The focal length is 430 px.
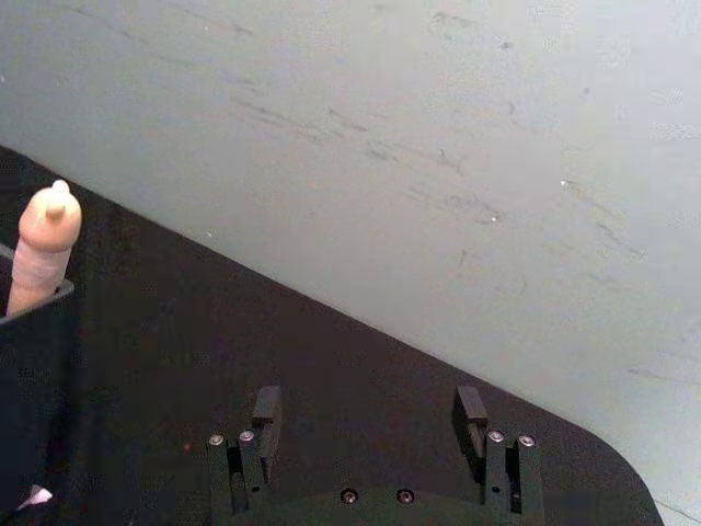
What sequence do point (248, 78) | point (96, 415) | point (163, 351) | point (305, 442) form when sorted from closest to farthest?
point (96, 415) < point (305, 442) < point (163, 351) < point (248, 78)

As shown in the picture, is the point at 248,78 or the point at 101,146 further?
the point at 101,146

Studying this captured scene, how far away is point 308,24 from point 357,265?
0.223 metres

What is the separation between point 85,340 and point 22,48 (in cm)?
36.0

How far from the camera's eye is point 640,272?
37.0 centimetres

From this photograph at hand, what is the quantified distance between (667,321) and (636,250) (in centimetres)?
7.5

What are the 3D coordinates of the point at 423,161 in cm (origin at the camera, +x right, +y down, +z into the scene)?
(6.7, -9.0, 38.3)

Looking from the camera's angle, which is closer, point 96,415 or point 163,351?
point 96,415

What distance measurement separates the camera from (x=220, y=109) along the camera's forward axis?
1.368ft

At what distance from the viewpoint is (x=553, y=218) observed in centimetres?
37.2

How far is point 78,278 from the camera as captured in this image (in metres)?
0.352

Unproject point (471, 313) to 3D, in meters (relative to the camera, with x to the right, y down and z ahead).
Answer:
(0.121, 0.050, 0.424)

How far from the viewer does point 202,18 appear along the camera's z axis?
15.43 inches

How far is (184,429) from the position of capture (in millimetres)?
271

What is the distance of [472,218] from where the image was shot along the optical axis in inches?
15.34

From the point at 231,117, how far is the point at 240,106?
14 millimetres

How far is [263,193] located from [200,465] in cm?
26.3

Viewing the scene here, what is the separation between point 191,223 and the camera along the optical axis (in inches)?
18.60

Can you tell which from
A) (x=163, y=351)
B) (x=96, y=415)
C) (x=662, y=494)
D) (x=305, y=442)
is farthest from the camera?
(x=662, y=494)

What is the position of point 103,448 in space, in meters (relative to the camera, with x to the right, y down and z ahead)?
(-0.139, 0.105, 0.242)

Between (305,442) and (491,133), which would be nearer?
(305,442)

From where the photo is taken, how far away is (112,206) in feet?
1.533

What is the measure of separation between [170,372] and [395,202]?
9.38 inches
